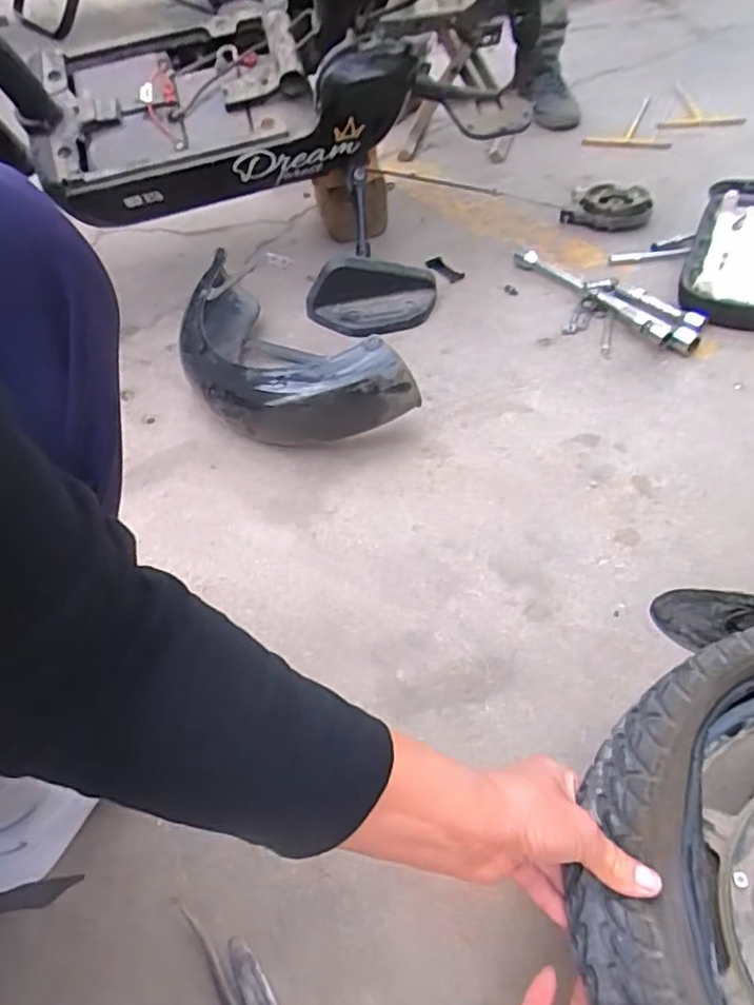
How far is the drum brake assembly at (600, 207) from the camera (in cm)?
113.0
